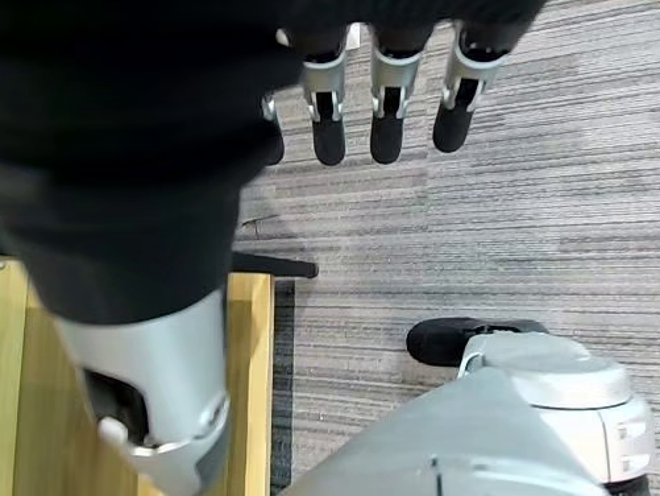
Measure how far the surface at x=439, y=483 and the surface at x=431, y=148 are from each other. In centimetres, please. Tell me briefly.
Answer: Best guess: 56 cm.
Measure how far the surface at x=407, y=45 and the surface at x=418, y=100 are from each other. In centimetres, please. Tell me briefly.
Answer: Best guess: 54 cm.
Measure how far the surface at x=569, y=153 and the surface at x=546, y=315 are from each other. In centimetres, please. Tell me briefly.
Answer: Best guess: 21 cm.
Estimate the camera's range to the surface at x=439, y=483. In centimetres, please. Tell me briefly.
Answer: Estimated at 10 cm.
